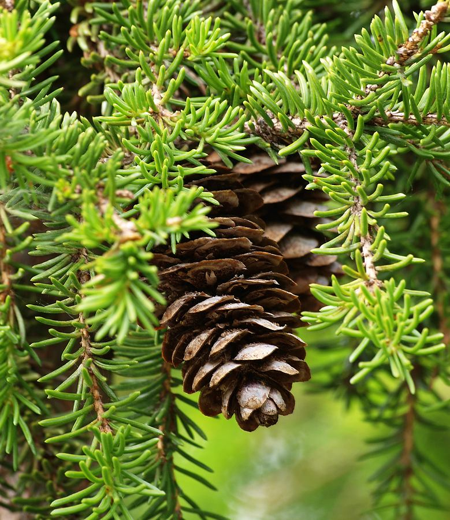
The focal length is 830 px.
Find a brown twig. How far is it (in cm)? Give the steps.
Pixel: (89, 360)
Edge pixels: (82, 251), (101, 431)
Apparent size = sqrt((101 - 82)^2 + (431 - 251)^2) = 181 px
True size ≈ 3.4 cm
Distance from the camera = focal length * true size / apparent size = 830 * 3.4 / 181 = 15.6 cm
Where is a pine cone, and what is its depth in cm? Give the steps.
Pixel: (234, 319)
Edge pixels: (211, 181), (251, 430)
Apparent size = sqrt((251 - 211)^2 + (430 - 181)^2) = 252 px
True size ≈ 4.8 cm
Distance from the camera = focal length * true size / apparent size = 830 * 4.8 / 252 = 15.8 cm
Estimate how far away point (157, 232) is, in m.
0.130
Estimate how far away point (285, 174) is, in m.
0.178
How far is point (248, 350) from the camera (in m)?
0.153
